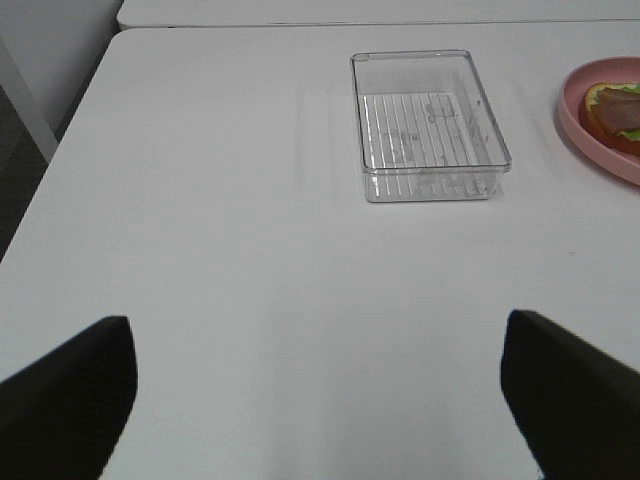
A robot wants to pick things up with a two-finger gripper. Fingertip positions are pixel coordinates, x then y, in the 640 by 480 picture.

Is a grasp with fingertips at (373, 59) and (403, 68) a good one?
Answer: No

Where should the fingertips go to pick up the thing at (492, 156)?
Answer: [[454, 123], [511, 140]]

